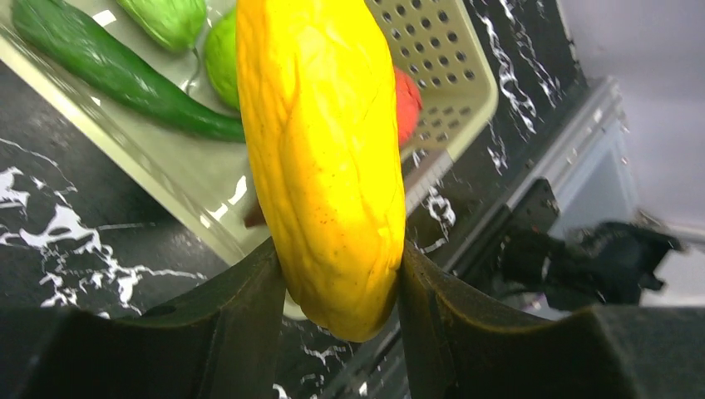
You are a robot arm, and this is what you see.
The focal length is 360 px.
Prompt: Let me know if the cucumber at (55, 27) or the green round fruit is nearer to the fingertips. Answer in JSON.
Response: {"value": "green round fruit"}

